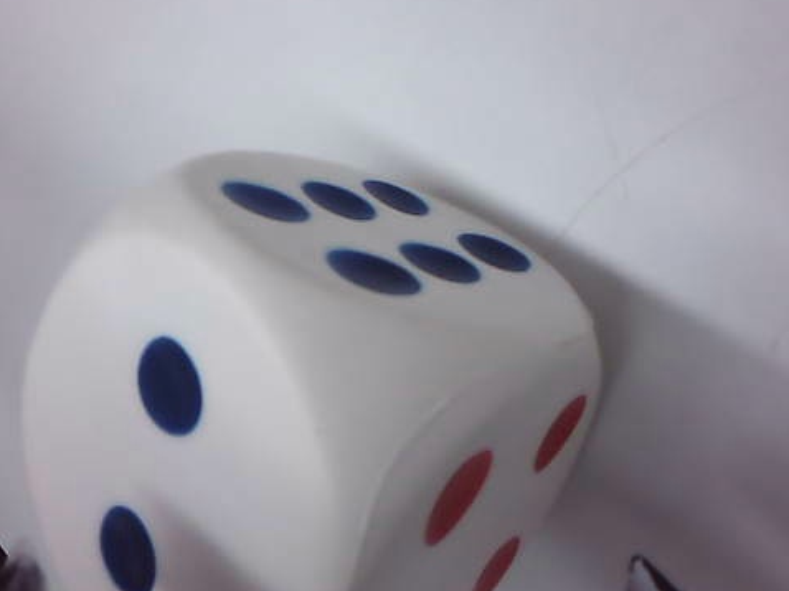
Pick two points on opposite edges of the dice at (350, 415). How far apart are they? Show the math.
Actual size ≈ 10.6 cm
Endpoints: (23, 409), (587, 420)
Size in the image = √((587 - 23)² + (420 - 409)²) = 564 px
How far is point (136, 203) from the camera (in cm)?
12.2
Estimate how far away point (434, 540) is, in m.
0.112
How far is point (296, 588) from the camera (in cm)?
10.3
